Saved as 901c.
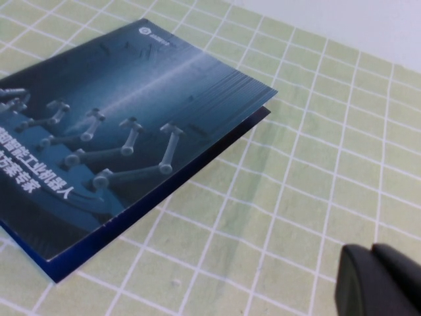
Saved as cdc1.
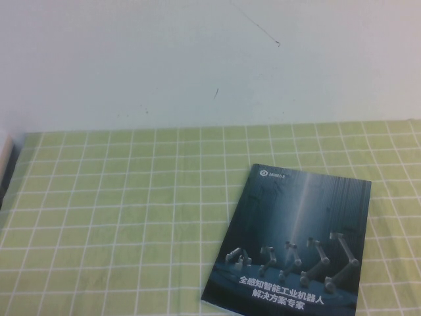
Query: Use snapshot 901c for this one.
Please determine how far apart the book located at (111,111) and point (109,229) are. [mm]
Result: 122 mm.
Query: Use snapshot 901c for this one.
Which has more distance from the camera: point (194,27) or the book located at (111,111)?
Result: Point (194,27).
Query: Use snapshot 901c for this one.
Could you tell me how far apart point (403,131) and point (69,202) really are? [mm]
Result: 392 mm.
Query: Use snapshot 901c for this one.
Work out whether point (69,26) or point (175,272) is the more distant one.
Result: Point (69,26).
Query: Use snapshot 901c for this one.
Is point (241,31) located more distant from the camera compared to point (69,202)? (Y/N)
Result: Y.
